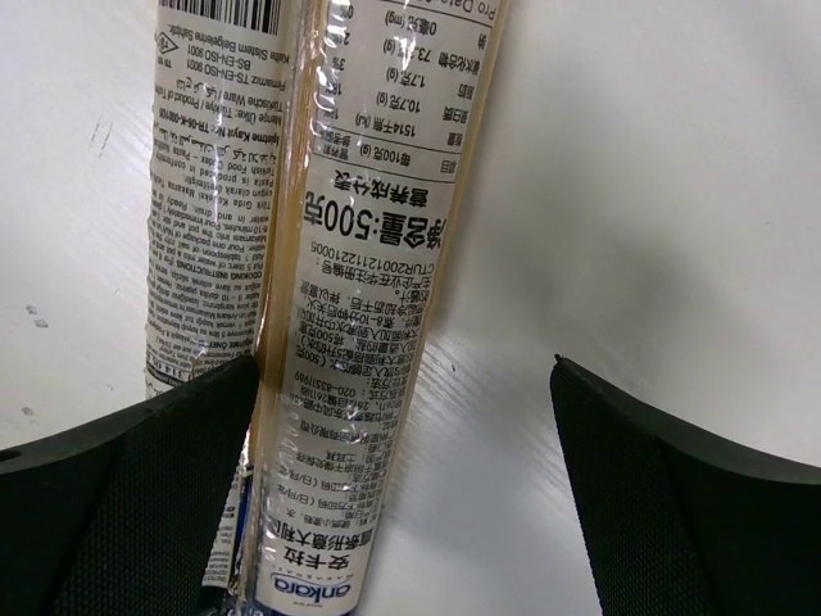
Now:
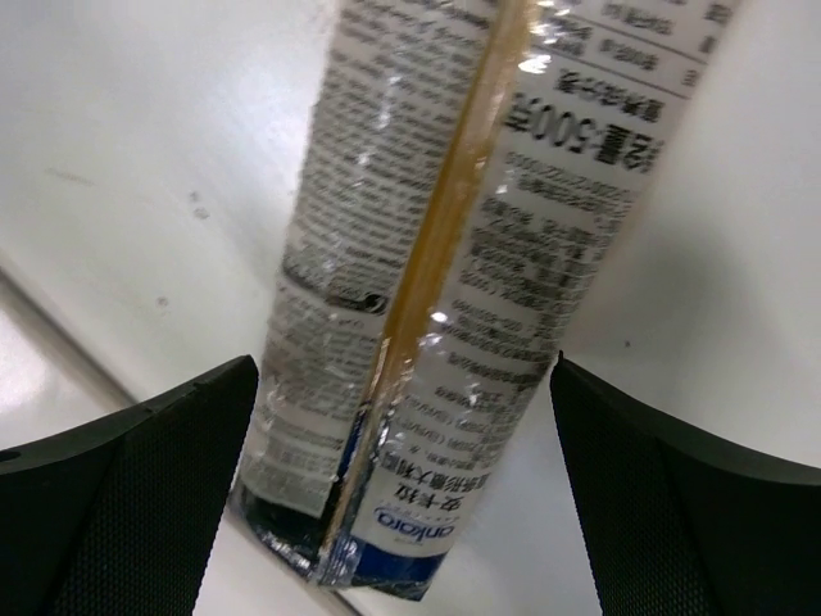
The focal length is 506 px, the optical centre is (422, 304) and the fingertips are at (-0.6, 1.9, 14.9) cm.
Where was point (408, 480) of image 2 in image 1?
[292, 543]
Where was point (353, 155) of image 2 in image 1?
[186, 262]
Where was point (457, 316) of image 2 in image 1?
[300, 386]
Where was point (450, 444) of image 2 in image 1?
[321, 505]
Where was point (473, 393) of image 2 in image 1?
[329, 455]
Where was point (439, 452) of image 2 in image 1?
[312, 513]
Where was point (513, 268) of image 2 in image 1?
[335, 342]
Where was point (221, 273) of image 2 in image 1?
[81, 378]
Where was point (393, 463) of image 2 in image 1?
[276, 528]
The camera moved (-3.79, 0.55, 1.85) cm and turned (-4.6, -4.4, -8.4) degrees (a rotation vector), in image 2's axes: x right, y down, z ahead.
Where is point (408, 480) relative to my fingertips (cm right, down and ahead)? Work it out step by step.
Match in image 1: (292, 543)
Lens distortion: small
With the camera's turn undone = (292, 543) rotated by (4.6, 4.4, 8.4) degrees = (307, 474)
Disparity in x = 307 - 408 = -101 px
Pixels from centre = 307 - 422 = -115 px
Depth = (focal length * move right - pixels from centre * move ahead) / disparity = (506 * (-3.79) - (-115) * 1.85) / (-101) = (-1917.74 - (-212.75)) / (-101) = -1704.99 / (-101) = 16.9 cm
Right of the camera = (x - centre x) * depth / focal length = (408 - 422) * 16.9 / 506 = -0.5 cm
Down from the camera = (y - centre y) * depth / focal length = (480 - 304) * 16.9 / 506 = 5.9 cm
Offset = (right, down, depth) - fingertips = (-0.5, 5.9, 16.9) - (-0.6, 1.9, 14.9) = (0.1, 4.0, 2.0) cm
Would the fingertips close on that exact spot? no
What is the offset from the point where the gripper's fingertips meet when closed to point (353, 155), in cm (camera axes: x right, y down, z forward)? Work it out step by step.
Match in image 1: (186, 262)
Lens distortion: small
With the camera's turn undone = (186, 262) rotated by (4.6, 4.4, 8.4) degrees = (240, 192)
Disparity in x = 240 - 353 = -113 px
Pixels from centre = 240 - 422 = -182 px
Depth = (focal length * move right - pixels from centre * move ahead) / disparity = (506 * (-3.79) - (-182) * 1.85) / (-113) = (-1917.74 - (-336.7)) / (-113) = -1581.04 / (-113) = 14.0 cm
Right of the camera = (x - centre x) * depth / focal length = (353 - 422) * 14.0 / 506 = -1.9 cm
Down from the camera = (y - centre y) * depth / focal length = (155 - 304) * 14.0 / 506 = -4.1 cm
Offset = (right, down, depth) - fingertips = (-1.9, -4.1, 14.0) - (-0.6, 1.9, 14.9) = (-1.3, -6.0, -0.9) cm
Would the fingertips close on that exact spot? no
